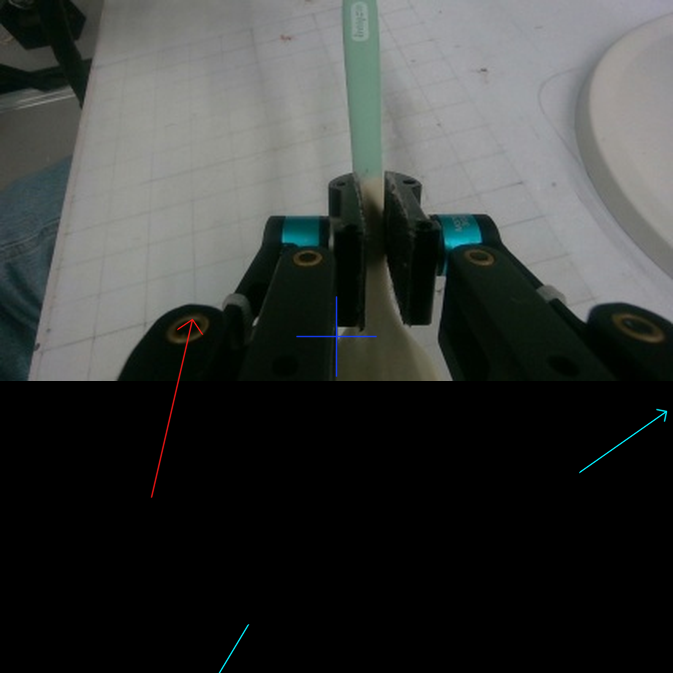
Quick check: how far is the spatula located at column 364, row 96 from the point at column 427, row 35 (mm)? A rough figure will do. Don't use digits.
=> one hundred fifty-two millimetres
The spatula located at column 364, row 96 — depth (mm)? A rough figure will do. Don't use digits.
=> one hundred twelve millimetres
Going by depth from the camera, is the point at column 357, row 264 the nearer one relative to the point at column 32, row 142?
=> yes
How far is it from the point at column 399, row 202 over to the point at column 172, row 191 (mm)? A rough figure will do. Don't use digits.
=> one hundred forty-eight millimetres
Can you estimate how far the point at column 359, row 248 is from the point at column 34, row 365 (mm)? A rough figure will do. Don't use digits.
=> one hundred sixty-nine millimetres
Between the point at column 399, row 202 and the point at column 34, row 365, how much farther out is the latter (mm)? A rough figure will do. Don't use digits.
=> sixty-four millimetres
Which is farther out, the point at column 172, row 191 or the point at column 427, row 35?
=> the point at column 427, row 35
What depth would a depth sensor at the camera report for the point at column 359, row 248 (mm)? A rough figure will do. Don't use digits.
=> seventy-seven millimetres
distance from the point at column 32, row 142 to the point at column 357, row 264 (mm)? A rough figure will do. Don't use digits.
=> one thousand four hundred eighty-five millimetres
